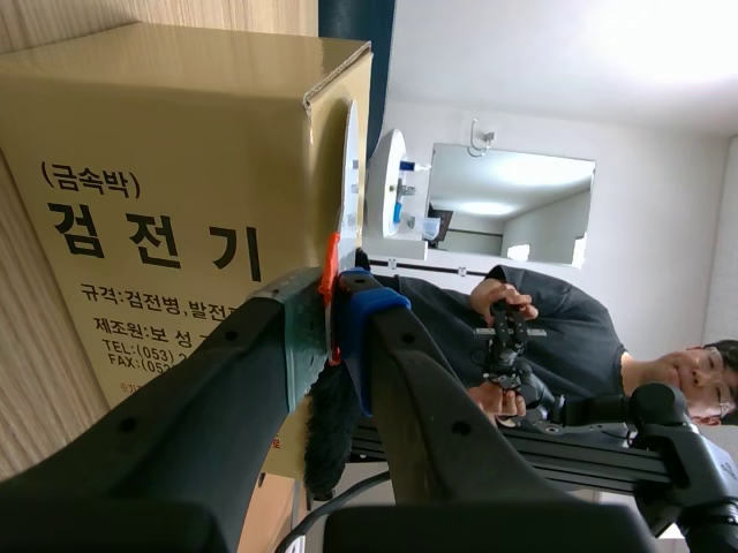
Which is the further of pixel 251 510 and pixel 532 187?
pixel 532 187

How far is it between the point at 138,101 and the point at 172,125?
0.034 feet

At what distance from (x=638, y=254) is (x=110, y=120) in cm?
287.9

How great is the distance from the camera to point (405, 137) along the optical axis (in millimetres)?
2710

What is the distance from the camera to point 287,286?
0.10 m

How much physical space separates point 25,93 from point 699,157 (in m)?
3.10

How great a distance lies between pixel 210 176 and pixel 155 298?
0.192ft

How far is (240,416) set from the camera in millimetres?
78

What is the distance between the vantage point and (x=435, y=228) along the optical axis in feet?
8.75

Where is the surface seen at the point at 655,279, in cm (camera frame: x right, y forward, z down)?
(158.1, 252.6, 3.1)

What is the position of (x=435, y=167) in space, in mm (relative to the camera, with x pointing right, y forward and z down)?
(361, 2745, -647)

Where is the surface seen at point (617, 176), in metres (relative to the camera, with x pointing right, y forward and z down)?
(1.381, 2.557, -0.556)

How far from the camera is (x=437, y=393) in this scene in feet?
0.23

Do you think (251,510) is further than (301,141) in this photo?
Yes

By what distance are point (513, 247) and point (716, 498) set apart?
86.19 inches

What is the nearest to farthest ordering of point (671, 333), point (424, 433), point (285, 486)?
point (424, 433) < point (285, 486) < point (671, 333)

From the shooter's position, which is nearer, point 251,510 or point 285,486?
point 251,510

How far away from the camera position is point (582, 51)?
6.276 feet

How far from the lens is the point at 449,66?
2.22 metres

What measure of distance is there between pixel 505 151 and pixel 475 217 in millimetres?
432

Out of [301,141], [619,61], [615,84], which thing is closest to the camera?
[301,141]

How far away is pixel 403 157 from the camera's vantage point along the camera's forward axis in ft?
8.30

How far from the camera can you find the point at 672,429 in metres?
0.83
